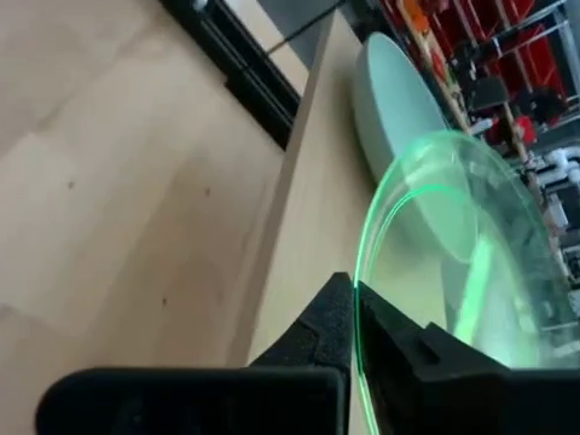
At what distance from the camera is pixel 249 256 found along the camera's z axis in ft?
1.181

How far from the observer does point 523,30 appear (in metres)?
3.429

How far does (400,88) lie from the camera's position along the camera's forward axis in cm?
30.2

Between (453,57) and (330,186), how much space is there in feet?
11.623

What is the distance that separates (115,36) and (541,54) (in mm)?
4142

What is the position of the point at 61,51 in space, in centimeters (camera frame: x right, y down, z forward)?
(-15.9, -11.6, 27.9)

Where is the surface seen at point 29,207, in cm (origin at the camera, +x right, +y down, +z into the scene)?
(-15.0, -0.6, 23.1)

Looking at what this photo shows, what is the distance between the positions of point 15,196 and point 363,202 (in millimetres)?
201

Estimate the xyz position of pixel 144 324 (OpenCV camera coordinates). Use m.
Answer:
(-0.096, 0.071, 0.261)

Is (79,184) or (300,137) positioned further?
(79,184)

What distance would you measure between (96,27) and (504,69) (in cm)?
416.8

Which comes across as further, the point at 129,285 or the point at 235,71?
the point at 235,71

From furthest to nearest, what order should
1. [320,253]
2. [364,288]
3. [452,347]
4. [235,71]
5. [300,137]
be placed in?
[235,71] → [300,137] → [320,253] → [364,288] → [452,347]

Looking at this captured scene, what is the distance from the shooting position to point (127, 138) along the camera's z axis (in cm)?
29.9

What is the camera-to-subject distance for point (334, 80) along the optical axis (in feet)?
0.895

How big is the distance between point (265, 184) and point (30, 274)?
23.6 centimetres

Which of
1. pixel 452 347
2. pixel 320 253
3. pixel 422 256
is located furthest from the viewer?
pixel 320 253

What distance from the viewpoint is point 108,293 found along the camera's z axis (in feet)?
0.819

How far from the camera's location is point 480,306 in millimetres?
160

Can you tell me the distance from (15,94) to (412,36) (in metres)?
2.637

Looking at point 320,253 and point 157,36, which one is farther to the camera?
point 157,36

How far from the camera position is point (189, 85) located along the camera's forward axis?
37.1 cm

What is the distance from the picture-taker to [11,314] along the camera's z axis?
8.15 inches
